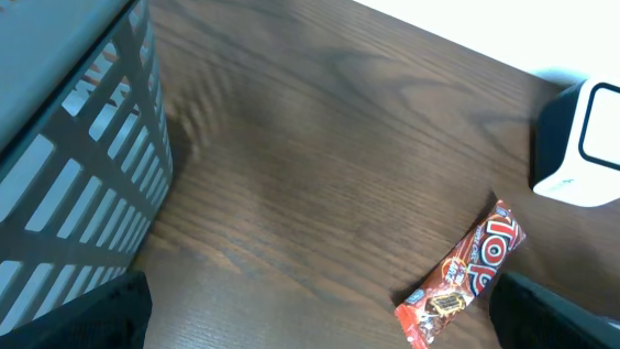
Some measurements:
Could the gripper sweep through the whole left half of the photo and hit the orange-edged packet near (457, 280)? Answer in JSON.
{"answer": "no"}
Suppose the basket near (69, 151) and a cup placed at the exact middle of the image trade positions. Which way does the basket near (69, 151) travel, right or left? Answer in JSON.
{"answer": "right"}
